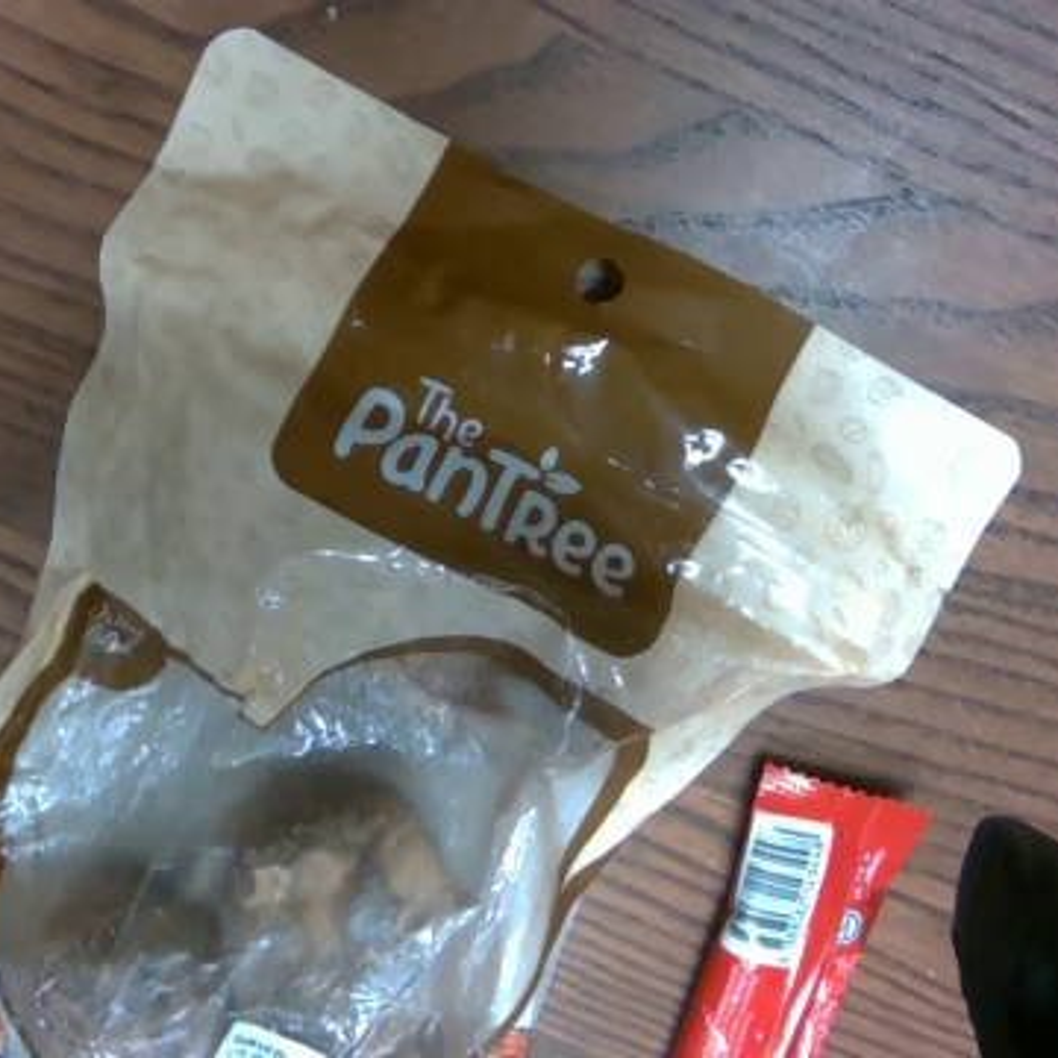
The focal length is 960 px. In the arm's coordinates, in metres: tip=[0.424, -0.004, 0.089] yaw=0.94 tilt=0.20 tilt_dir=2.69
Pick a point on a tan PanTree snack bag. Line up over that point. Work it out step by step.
Tan PanTree snack bag: at (506, 504)
Going straight down, the gripper lands at: (455, 631)
Gap right in the picture ≈ 0.008 m
Gap up in the picture ≈ 0.021 m
Picture right, in the arm's axes = (cos(yaw), sin(yaw)) = (cos(0.94), sin(0.94)) = (0.590, 0.808)
Picture up, in the arm's axes = (-sin(yaw), cos(yaw)) = (-0.808, 0.590)
Move = gap right × picture right + gap up × picture up = 0.008 × (0.590, 0.808) + 0.021 × (-0.808, 0.590) = (-0.012, 0.019) m
Target = tip + move = (0.424, -0.004) + (-0.012, 0.019) = (0.412, 0.015) m
Distance to move = √((-0.012)² + 0.019²) = 0.022 m
Lined up already (within 0.02 m)? 0.022 ≥ 0.02, so no
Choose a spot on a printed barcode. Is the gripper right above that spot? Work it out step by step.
Printed barcode: at (786, 853)
Going straight down, the gripper lands at: (455, 631)
Gap right in the picture ≈ 0.066 m
Gap up in the picture ≈ -0.053 m
Picture right, in the arm's axes = (cos(yaw), sin(yaw)) = (cos(0.94), sin(0.94)) = (0.590, 0.808)
Picture up, in the arm's axes = (-sin(yaw), cos(yaw)) = (-0.808, 0.590)
Move = gap right × picture right + gap up × picture up = 0.066 × (0.590, 0.808) + (-0.053) × (-0.808, 0.590) = (0.082, 0.022) m
Target = tip + move = (0.424, -0.004) + (0.082, 0.022) = (0.506, 0.018) m
Distance to move = √(0.082² + 0.022²) = 0.085 m
Lined up (within 0.02 m)? 0.085 ≥ 0.02, so no
